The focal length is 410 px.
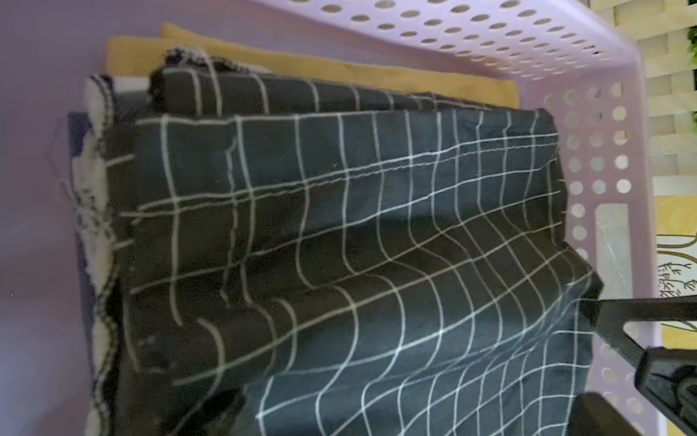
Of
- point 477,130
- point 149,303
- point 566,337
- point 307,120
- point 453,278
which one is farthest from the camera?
point 566,337

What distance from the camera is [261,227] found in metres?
0.11

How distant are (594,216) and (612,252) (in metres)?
0.03

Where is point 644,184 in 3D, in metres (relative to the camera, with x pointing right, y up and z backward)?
(0.192, 0.020, -0.243)

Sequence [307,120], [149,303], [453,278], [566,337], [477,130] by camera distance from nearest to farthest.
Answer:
[149,303]
[307,120]
[453,278]
[477,130]
[566,337]

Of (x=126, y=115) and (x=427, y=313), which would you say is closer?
(x=126, y=115)

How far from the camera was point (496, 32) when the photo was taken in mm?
188

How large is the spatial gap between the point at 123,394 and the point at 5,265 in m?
0.06

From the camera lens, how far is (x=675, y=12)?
0.33m

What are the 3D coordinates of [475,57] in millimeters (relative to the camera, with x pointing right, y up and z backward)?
(73, 86, -222)

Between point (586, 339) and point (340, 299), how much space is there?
0.18 meters

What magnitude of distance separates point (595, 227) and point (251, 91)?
0.843 ft

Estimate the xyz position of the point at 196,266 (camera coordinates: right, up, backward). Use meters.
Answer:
(-0.034, -0.010, -0.101)

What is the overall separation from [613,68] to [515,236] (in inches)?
6.09

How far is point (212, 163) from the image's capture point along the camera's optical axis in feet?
0.33

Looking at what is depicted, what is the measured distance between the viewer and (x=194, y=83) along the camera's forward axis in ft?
0.34

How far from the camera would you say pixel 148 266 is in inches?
3.75

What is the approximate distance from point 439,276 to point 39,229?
11.7 centimetres

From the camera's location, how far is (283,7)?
0.16 meters

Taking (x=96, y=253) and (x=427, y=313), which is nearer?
(x=96, y=253)

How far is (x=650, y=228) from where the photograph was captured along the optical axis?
243 millimetres

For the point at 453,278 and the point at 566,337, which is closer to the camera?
the point at 453,278

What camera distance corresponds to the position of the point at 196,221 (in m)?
0.10
